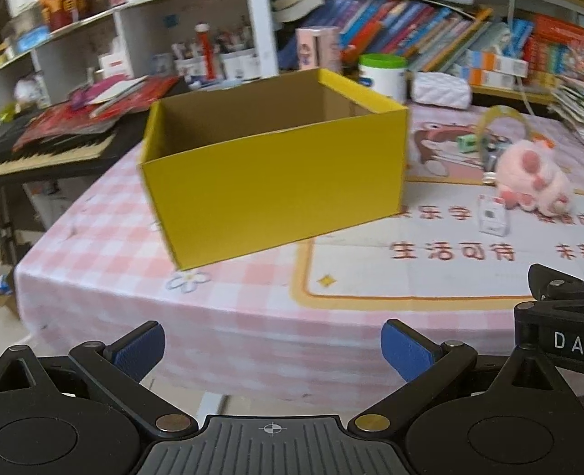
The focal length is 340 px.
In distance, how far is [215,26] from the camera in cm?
87.9

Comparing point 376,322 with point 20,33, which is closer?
point 376,322

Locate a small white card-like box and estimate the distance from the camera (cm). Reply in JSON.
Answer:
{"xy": [492, 216], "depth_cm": 31.5}

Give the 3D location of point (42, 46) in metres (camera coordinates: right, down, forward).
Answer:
(-0.818, -0.642, 0.767)

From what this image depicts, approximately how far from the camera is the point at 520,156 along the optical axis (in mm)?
308

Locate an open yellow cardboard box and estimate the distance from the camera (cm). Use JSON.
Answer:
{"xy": [273, 173], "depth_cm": 27.6}

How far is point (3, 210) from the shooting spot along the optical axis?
38.09 inches

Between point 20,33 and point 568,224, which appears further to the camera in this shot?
point 20,33

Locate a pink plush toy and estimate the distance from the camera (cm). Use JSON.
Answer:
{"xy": [533, 182], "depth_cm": 30.8}

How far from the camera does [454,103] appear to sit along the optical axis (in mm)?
593

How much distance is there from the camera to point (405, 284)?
278mm

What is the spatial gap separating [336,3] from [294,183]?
0.609 meters

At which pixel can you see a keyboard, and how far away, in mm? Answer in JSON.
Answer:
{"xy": [32, 155], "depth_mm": 639}

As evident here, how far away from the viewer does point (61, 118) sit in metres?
0.653

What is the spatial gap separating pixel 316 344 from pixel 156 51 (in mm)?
979

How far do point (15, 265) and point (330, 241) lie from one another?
135.5 centimetres

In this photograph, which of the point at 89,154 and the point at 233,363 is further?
the point at 89,154

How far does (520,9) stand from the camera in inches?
24.00

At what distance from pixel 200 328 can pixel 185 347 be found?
0.048m

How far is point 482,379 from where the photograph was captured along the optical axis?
8.1cm

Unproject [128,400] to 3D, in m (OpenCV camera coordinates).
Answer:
(-0.036, 0.036, 0.063)
